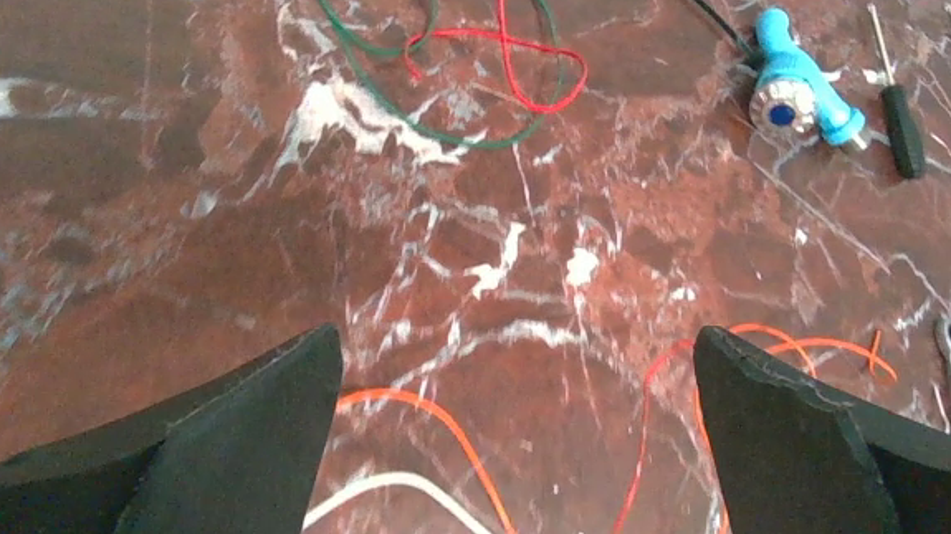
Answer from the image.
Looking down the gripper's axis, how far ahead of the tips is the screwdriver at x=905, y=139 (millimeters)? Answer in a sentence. Only counting the approach direction, the screwdriver at x=905, y=139 is forward of the fingertip plane by 282 millimeters.
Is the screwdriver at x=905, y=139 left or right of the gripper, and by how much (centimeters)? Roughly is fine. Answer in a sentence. Lining my fingers up with the screwdriver at x=905, y=139 takes a sideways move of 29 centimeters to the right.
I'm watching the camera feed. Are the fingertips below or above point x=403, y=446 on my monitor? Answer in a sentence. The fingertips appear above point x=403, y=446 in the camera image.
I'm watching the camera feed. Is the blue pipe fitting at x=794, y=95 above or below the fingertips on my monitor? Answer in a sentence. The blue pipe fitting at x=794, y=95 appears above the fingertips in the picture.
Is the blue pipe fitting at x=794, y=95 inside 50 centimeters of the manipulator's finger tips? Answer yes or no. Yes
